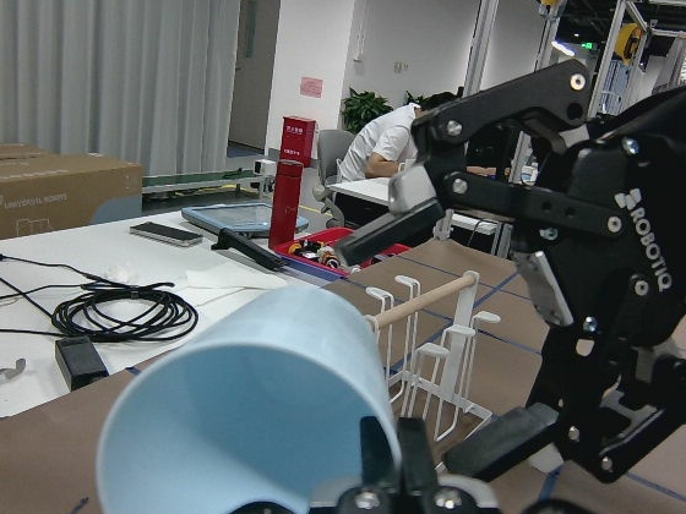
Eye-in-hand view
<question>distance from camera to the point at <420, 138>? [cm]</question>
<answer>Roughly 19.4 cm from the viewpoint.</answer>
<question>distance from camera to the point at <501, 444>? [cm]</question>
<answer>Roughly 20.4 cm from the viewpoint.</answer>
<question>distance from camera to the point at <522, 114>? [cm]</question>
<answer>Roughly 19.6 cm from the viewpoint.</answer>
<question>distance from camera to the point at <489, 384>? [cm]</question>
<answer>Roughly 78.5 cm from the viewpoint.</answer>
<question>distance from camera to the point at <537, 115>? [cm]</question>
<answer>Roughly 19.9 cm from the viewpoint.</answer>
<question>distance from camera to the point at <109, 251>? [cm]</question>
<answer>Roughly 125.0 cm from the viewpoint.</answer>
